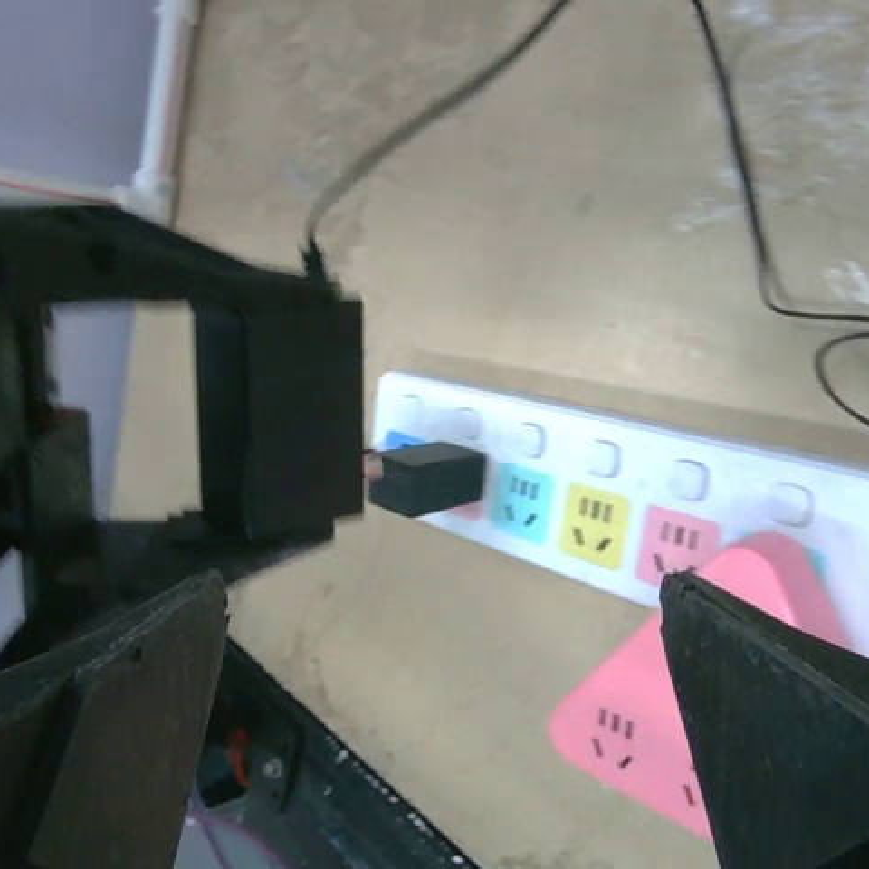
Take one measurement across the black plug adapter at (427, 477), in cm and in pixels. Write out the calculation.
Physical span ≈ 3.5 cm
Edge pixels: (427, 444), (427, 515)
Apparent span = 515 − 444 = 71 px
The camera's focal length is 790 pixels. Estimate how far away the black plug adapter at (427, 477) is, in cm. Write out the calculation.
Depth = focal length × physical span ÷ apparent span = 790 × 3.5 ÷ 71 = 38.9 cm
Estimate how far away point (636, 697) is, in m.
0.312
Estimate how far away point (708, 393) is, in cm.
35.0
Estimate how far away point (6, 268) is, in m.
0.157
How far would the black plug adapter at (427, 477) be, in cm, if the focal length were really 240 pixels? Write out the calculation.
Depth = focal length × physical span ÷ apparent span = 240 × 3.5 ÷ 71 = 11.8 cm
